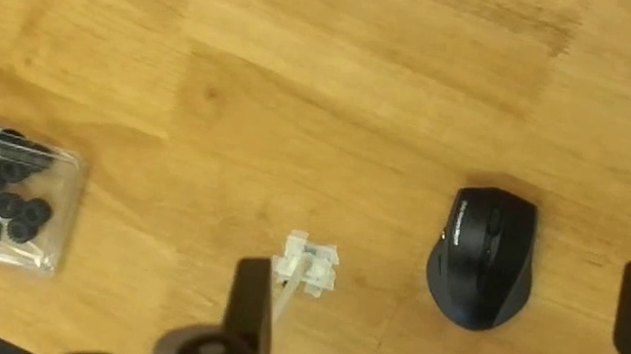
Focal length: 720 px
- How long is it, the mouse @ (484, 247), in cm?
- ~10 centimeters.
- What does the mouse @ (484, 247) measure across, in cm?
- ~7 centimeters.
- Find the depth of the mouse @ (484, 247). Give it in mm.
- ~471 millimeters.
